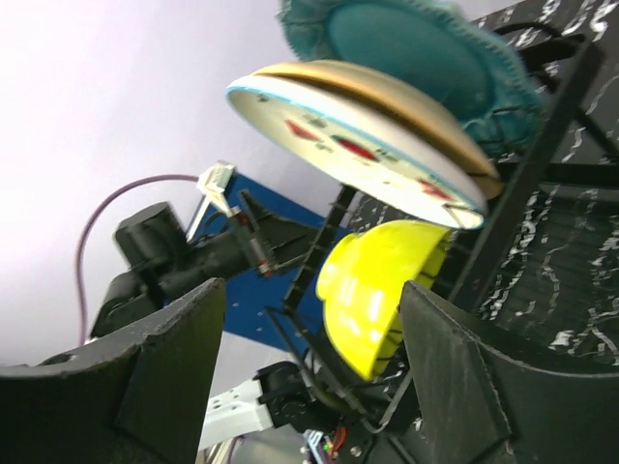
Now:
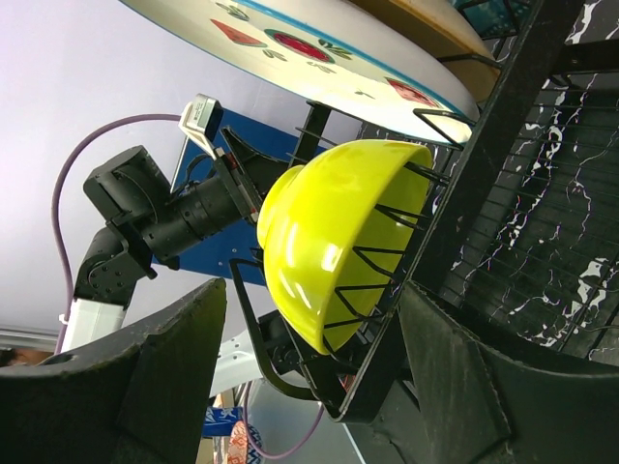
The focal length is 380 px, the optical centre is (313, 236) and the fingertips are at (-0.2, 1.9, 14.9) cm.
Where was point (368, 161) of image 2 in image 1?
[412, 236]
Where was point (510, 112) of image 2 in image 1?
[511, 214]
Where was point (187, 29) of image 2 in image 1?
[264, 122]
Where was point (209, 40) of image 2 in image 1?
[274, 130]
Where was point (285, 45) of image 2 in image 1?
[341, 145]
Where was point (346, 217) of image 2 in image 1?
[398, 273]
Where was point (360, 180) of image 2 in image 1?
[407, 248]
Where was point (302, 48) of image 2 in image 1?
[355, 149]
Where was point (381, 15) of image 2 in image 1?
[425, 138]
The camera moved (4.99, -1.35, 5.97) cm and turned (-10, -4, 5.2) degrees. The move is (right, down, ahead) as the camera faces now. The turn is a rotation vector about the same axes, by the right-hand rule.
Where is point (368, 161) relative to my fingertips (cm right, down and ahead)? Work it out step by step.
Match in image 1: (412, 236)
Lens distortion: small
With the camera's turn undone = (412, 236) rotated by (10, 4, -5.2) degrees = (439, 158)
Shift in x = 439 - 368 = 71 px
Pixels from centre = 439 - 313 = 126 px
Depth = (focal length × move right - pixels from centre × move ahead) / shift = (380 × 4.99 - 126 × 5.97) / 71 = (1896.2 - 752.22) / 71 = 1143.98 / 71 = 16.1 cm
Right of the camera = (x - centre x) × depth / focal length = (368 - 313) × 16.1 / 380 = 2.3 cm
Down from the camera = (y - centre y) × depth / focal length = (161 - 236) × 16.1 / 380 = -3.2 cm
Offset = (right, down, depth) - fingertips = (2.3, -3.2, 16.1) - (-0.2, 1.9, 14.9) = (2.5, -5.1, 1.2) cm
If I closed now, would that point be between the fingertips? no
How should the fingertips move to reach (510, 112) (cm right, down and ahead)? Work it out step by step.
Match in image 1: (511, 214)
Lens distortion: small
With the camera's turn undone = (511, 214) rotated by (10, 4, -5.2) degrees = (547, 123)
Shift in x = 547 - 510 = 37 px
Pixels from centre = 547 - 313 = 234 px
Depth = (focal length × move right - pixels from centre × move ahead) / shift = (380 × 4.99 - 234 × 5.97) / 37 = (1896.2 - 1396.98) / 37 = 499.22 / 37 = 13.5 cm
Right of the camera = (x - centre x) × depth / focal length = (510 - 313) × 13.5 / 380 = 7.0 cm
Down from the camera = (y - centre y) × depth / focal length = (112 - 236) × 13.5 / 380 = -4.4 cm
Offset = (right, down, depth) - fingertips = (7.0, -4.4, 13.5) - (-0.2, 1.9, 14.9) = (7.2, -6.3, -1.4) cm
If I closed now, would that point be between the fingertips? no
